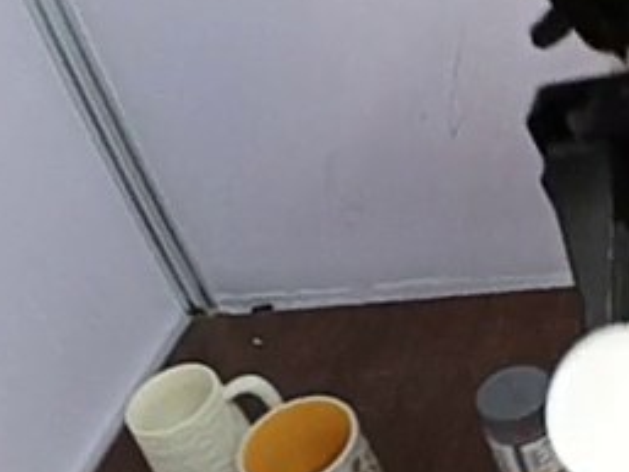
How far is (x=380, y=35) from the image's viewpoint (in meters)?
0.770

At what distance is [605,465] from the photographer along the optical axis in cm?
13.3

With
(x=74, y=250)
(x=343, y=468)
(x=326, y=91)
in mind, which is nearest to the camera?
(x=343, y=468)

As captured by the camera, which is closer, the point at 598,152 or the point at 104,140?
the point at 598,152

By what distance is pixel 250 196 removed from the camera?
93.6 centimetres

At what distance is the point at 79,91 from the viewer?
2.963 feet

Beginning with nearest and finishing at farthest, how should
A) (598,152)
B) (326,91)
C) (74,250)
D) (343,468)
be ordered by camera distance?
(598,152)
(343,468)
(326,91)
(74,250)

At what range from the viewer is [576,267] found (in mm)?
191

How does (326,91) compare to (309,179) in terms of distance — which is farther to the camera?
(309,179)

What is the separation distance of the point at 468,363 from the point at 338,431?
201mm

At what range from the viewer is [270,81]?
84.2 centimetres

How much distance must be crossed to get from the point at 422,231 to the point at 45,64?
454 millimetres

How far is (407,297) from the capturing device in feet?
3.081

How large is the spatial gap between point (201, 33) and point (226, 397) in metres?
0.377

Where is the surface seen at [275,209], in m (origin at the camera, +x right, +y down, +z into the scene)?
(-0.044, -0.030, 0.935)

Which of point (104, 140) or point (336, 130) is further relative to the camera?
point (104, 140)

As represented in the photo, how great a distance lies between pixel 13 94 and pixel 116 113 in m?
0.136

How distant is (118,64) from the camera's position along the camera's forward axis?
0.896 m

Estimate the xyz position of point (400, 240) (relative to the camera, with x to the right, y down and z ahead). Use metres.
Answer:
(0.094, 0.005, 0.898)

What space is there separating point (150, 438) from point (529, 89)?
0.465 m

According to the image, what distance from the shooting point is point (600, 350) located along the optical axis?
0.457 feet

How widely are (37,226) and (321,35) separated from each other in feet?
1.152

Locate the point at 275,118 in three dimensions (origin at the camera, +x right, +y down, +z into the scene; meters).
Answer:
(-0.042, -0.124, 0.866)
